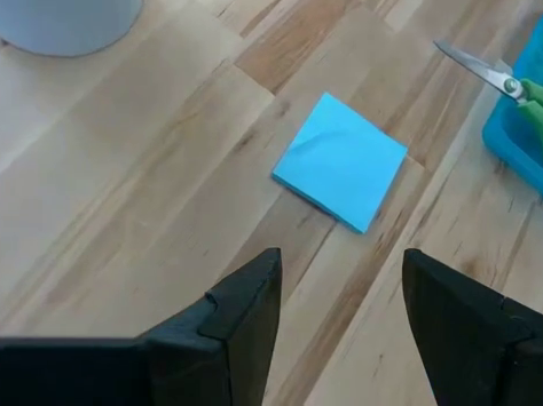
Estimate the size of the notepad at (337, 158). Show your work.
Physical size ≈ 7.7 cm
Edges: (297, 133), (386, 190)
Apparent size = √((386 - 297)² + (190 - 133)²) = 106 px
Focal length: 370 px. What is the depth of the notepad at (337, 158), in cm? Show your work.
Depth = focal length × physical size / apparent size = 370 × 7.7 / 106 = 26.9 cm
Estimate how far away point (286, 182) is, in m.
0.252
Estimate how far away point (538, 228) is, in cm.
31.5
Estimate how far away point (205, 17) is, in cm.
26.8
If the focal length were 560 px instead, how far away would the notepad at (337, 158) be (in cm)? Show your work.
Depth = focal length × physical size / apparent size = 560 × 7.7 / 106 = 40.7 cm
